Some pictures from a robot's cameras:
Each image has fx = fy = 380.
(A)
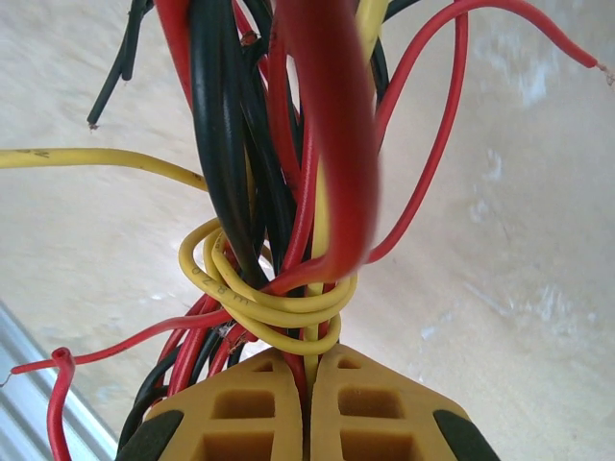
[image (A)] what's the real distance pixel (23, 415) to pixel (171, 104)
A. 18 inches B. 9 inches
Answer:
B
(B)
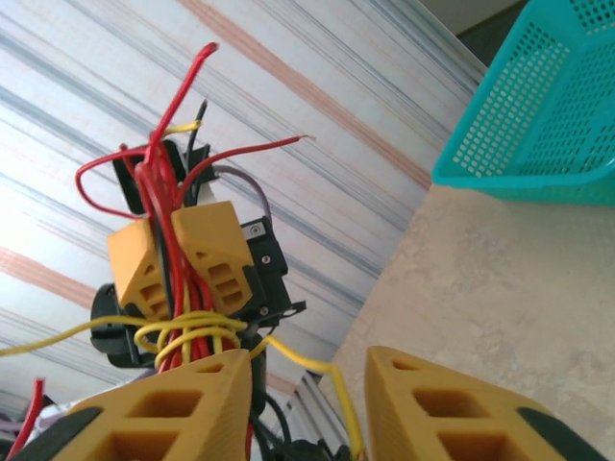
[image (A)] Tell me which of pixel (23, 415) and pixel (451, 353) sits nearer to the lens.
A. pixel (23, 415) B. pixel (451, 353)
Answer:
B
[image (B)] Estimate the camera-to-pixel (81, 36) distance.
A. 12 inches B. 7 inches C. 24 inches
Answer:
C
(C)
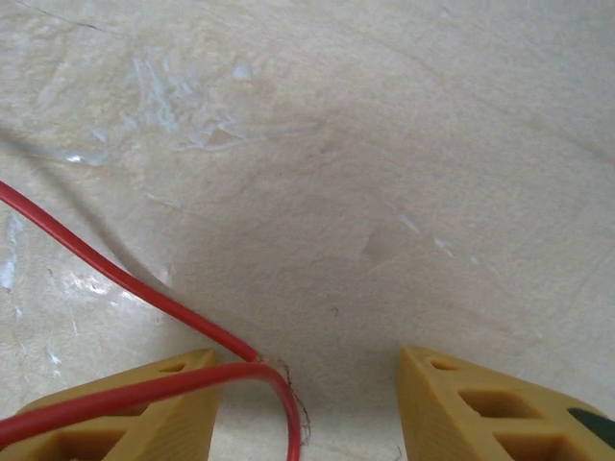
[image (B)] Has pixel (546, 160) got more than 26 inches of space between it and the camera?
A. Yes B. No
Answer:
B
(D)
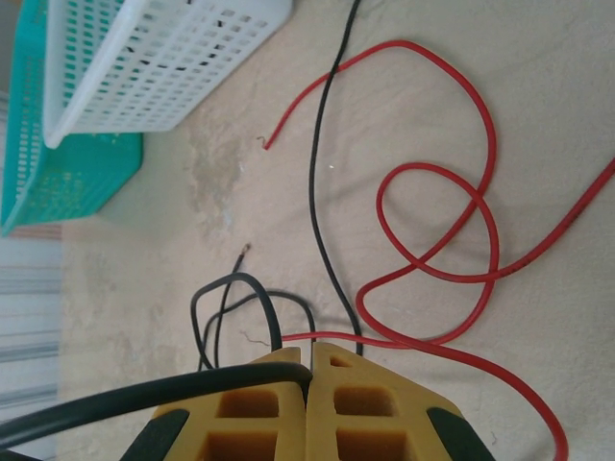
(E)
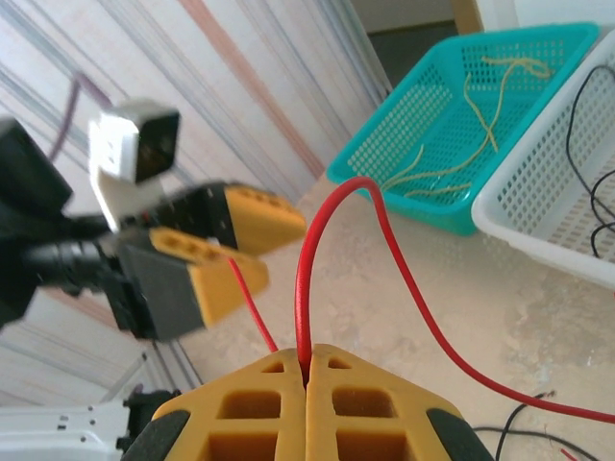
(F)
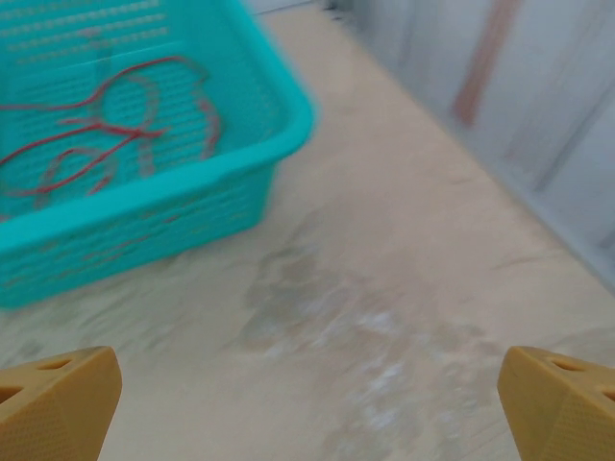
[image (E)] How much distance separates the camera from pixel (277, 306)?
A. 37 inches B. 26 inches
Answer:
B
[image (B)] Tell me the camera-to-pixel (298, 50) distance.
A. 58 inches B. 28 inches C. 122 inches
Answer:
B
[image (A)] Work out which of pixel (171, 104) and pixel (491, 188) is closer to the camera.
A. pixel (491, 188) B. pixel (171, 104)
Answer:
A
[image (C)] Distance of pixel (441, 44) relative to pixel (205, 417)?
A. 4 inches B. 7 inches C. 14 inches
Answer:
A
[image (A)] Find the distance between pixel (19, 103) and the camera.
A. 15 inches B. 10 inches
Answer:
B
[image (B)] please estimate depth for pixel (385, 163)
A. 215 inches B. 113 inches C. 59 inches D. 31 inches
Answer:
D
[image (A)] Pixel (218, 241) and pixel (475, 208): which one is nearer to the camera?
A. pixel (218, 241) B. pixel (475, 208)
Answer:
A
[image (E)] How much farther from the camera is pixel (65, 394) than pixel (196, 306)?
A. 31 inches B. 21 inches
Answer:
B
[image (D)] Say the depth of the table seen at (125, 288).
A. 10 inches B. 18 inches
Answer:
B
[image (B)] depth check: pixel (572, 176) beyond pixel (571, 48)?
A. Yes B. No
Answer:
B
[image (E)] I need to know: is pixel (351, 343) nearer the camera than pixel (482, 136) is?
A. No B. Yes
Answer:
B
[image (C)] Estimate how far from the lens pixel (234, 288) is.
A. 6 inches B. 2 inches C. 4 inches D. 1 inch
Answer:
C
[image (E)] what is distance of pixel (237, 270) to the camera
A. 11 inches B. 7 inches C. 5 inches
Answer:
B
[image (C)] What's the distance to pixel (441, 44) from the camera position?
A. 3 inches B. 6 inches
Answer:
A
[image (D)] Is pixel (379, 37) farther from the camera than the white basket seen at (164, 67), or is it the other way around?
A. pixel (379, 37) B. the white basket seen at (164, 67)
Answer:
B
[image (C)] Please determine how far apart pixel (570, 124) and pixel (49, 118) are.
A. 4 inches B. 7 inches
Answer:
A
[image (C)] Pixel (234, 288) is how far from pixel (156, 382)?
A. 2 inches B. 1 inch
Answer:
B
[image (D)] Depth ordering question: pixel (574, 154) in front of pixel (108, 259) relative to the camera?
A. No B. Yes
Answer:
B
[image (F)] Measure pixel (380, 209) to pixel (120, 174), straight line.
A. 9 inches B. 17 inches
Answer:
A
